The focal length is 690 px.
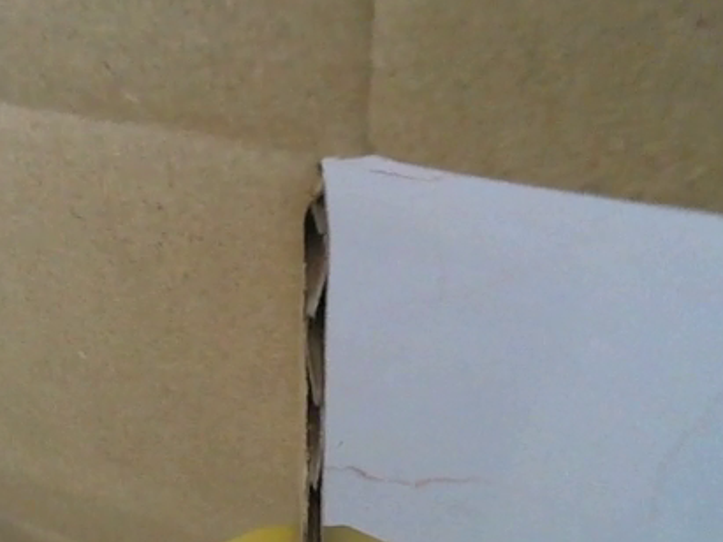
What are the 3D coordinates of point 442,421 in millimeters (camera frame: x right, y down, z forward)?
(32, 61, 279)

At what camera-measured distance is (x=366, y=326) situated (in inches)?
12.19

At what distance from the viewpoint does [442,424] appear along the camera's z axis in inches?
10.95

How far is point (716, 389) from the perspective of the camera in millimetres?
292

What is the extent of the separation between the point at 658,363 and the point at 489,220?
0.10 m

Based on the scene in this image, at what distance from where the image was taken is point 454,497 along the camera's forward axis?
0.848 ft

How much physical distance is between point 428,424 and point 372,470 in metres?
0.03

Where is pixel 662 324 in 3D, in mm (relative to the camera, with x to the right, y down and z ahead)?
(131, 24, 314)

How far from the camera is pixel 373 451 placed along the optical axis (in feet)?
0.89

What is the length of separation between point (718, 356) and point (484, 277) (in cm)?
10.3

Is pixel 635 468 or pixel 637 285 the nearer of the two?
pixel 635 468

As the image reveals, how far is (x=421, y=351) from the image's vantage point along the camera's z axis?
0.990 ft

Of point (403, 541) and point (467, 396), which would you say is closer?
point (403, 541)

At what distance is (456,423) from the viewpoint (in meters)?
0.28

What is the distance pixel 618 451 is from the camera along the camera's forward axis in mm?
273

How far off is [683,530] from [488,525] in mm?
70

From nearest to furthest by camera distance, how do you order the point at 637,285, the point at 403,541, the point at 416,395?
the point at 403,541, the point at 416,395, the point at 637,285

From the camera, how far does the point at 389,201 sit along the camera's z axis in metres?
0.36

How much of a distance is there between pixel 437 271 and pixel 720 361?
12.5 centimetres

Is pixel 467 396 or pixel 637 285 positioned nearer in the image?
pixel 467 396

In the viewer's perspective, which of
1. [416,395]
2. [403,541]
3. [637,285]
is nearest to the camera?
[403,541]

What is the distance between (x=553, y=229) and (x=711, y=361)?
9.3 cm

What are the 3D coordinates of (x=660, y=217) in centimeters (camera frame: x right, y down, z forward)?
(14.7, -2.6, 35.7)
